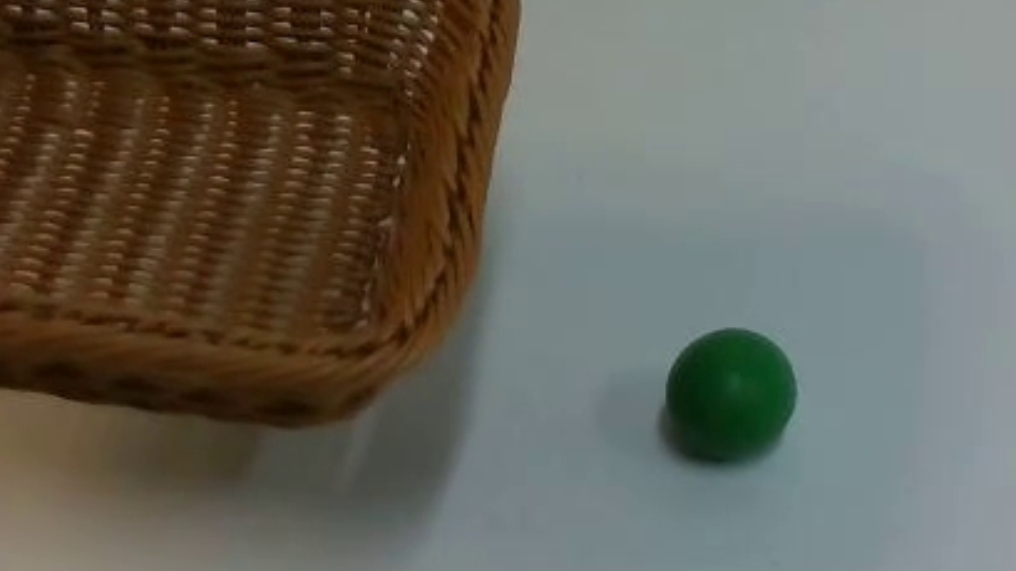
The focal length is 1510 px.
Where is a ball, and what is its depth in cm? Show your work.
Position in the image: (731, 393)
Edge pixels: (730, 328), (730, 465)
Size in pixels = 465 - 328 = 137 px
Actual size ≈ 4.6 cm
Distance from the camera = focal length * actual size / size in pixels = 1510 * 4.6 / 137 = 50.7 cm
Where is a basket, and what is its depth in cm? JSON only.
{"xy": [68, 348], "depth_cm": 43.6}
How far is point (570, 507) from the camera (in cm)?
51.4
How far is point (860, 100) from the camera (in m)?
0.647
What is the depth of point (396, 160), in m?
0.582
